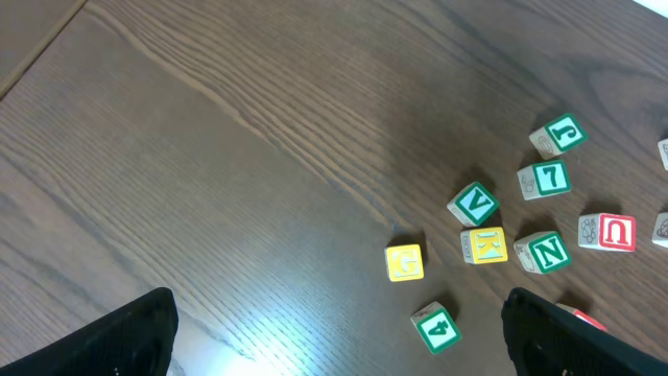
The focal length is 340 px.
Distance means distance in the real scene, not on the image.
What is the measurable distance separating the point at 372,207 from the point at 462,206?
8.7cm

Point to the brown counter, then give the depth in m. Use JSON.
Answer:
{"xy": [210, 157], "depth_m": 0.366}

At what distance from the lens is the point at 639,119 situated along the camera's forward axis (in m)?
0.340

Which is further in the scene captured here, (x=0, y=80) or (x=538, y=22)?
(x=0, y=80)

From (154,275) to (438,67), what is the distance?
37.2 centimetres

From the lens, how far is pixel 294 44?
1.251 ft

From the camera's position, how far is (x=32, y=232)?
367mm

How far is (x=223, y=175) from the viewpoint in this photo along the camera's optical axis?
362 mm

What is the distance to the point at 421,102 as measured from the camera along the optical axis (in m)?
0.359

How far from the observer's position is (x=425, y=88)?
1.187 feet

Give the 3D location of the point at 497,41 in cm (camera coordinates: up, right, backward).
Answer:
(16.0, 17.4, -36.4)

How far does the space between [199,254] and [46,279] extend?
171mm

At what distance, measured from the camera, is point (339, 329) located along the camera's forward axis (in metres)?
0.328

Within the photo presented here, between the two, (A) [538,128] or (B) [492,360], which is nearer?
(B) [492,360]

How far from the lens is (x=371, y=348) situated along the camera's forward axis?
0.323 metres

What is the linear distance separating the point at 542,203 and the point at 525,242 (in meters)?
0.053

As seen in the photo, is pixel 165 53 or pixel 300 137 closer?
pixel 300 137

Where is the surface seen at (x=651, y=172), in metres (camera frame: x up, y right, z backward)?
(0.016, 0.311, -0.331)
